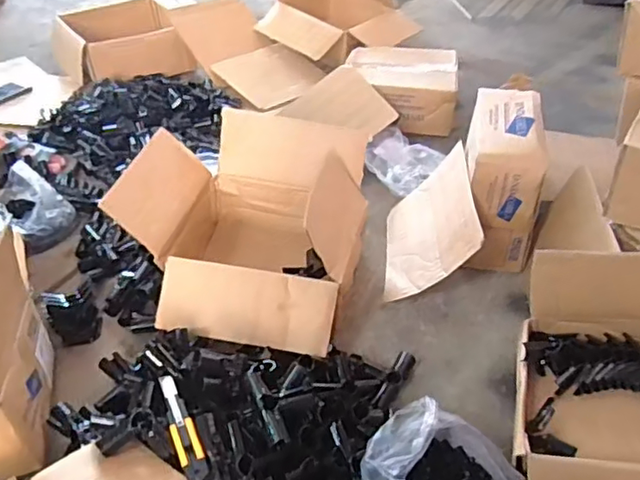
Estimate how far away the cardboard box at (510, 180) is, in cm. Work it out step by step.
Edge pixels: (506, 88), (506, 272)
Physical size ≈ 40.7 cm
Size in the image = 272 − 88 = 184 px
Focal length ≈ 570 px
Depth = focal length × physical size / size in the image = 570 × 40.7 / 184 = 126.1 cm
